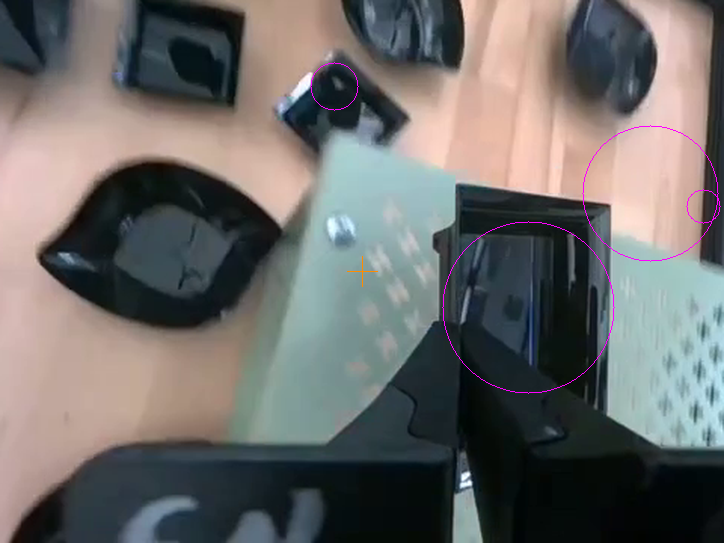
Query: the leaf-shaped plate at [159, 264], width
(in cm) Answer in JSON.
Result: {"estimate_cm": 8.9}
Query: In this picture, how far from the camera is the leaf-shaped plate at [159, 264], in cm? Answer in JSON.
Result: {"estimate_cm": 25.0}
